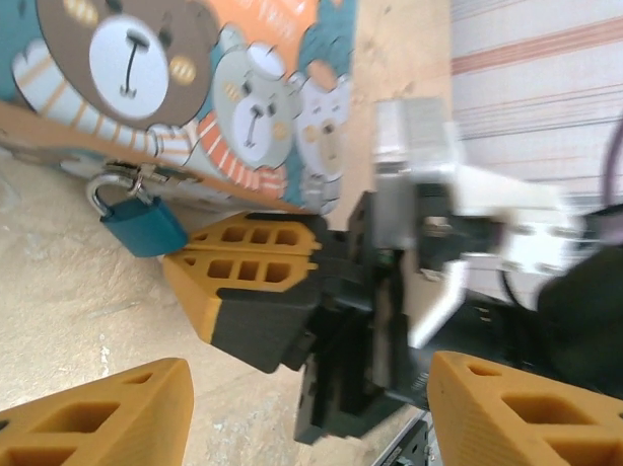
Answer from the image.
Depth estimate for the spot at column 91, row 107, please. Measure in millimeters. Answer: 96 millimeters
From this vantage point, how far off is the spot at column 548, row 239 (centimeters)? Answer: 10.1 centimeters
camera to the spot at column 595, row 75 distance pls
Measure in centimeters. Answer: 54.6 centimeters
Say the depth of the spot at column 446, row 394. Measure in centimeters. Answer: 8.4 centimeters
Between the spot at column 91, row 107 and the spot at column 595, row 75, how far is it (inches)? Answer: 25.9 inches
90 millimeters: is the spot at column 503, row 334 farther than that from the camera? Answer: Yes
